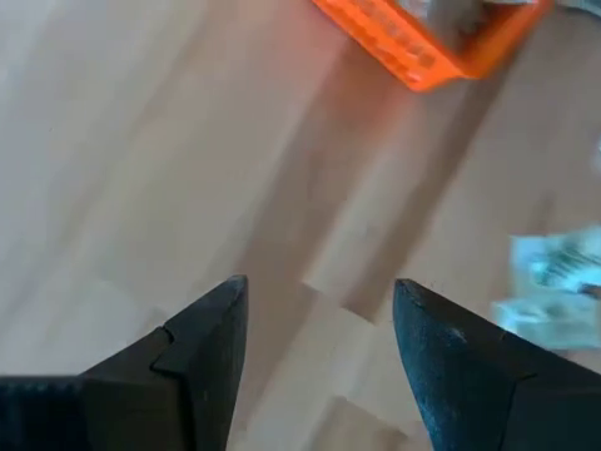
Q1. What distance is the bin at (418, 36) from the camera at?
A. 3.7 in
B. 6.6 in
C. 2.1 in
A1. B

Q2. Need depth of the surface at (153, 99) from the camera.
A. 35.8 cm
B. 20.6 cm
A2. B

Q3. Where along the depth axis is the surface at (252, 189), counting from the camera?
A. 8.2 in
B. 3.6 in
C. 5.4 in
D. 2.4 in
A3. A

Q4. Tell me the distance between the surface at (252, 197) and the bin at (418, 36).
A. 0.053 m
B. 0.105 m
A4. B

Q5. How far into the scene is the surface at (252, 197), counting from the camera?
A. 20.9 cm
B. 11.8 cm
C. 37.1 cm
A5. A

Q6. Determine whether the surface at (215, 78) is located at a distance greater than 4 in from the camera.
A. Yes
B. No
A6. A

